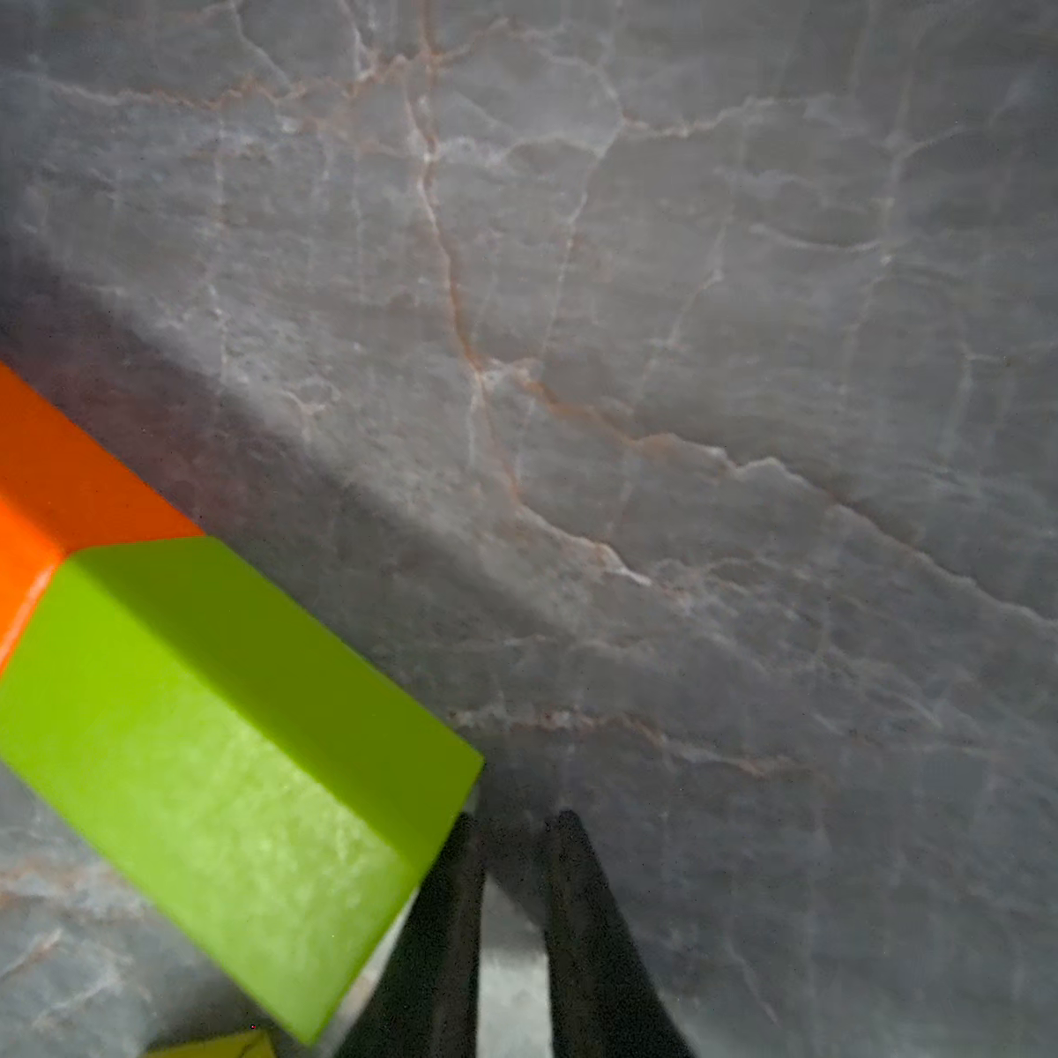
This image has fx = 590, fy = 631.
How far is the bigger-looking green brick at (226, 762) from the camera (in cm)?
7.4
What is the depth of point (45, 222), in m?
0.113
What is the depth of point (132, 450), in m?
0.111
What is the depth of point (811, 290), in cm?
9.1
